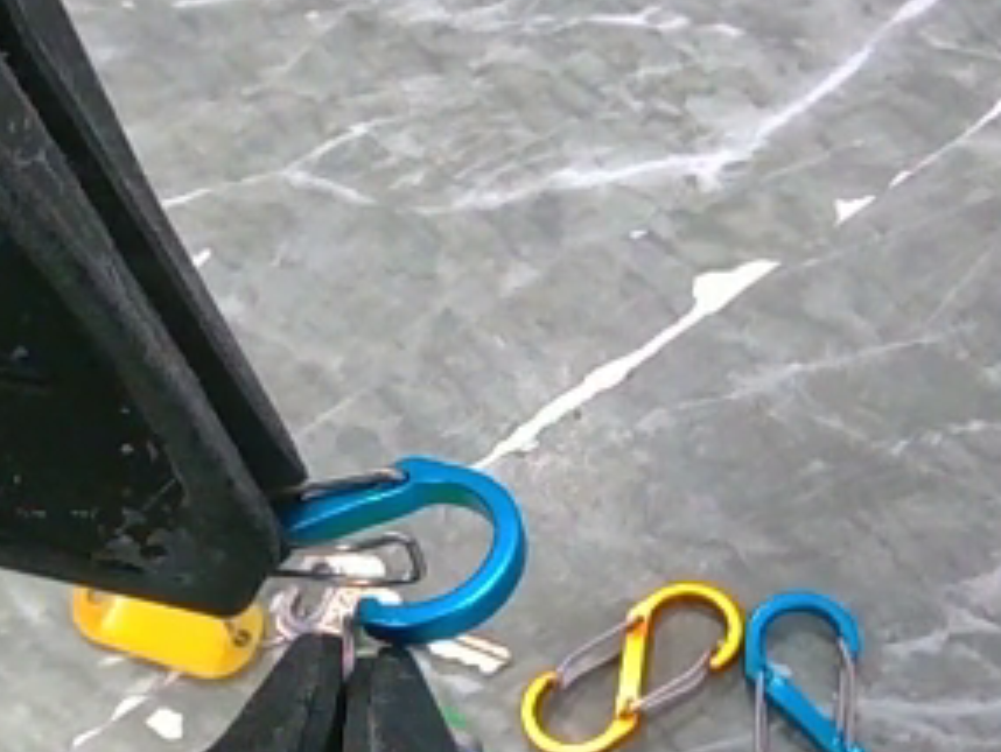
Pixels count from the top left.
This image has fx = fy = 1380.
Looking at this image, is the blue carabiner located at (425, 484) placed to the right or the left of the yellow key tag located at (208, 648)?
right
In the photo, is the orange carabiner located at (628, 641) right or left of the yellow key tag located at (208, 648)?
right
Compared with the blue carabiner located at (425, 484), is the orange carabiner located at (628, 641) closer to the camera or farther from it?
farther
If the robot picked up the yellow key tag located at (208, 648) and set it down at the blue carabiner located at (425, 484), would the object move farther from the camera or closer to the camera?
closer
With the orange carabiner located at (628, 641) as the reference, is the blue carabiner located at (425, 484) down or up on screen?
up
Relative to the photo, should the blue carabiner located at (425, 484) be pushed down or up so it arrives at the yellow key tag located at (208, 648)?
down
